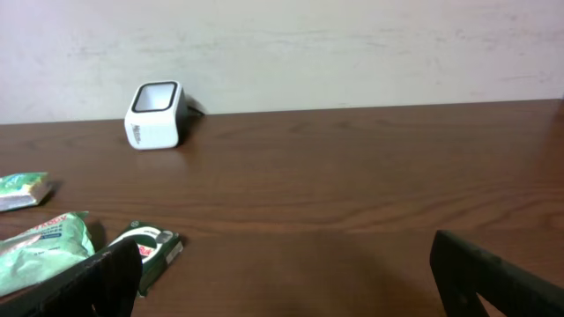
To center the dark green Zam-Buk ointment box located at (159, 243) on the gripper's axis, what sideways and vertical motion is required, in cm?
Move 12.0 cm left and 12.5 cm down.
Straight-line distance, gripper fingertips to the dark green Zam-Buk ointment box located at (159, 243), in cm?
Distance is 22.9 cm.
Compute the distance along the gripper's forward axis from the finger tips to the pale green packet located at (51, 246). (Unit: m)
Around 0.142 m forward.
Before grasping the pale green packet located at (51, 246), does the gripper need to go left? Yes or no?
Yes
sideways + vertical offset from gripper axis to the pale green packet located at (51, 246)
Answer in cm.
Move the gripper 22.4 cm left and 12.4 cm down.
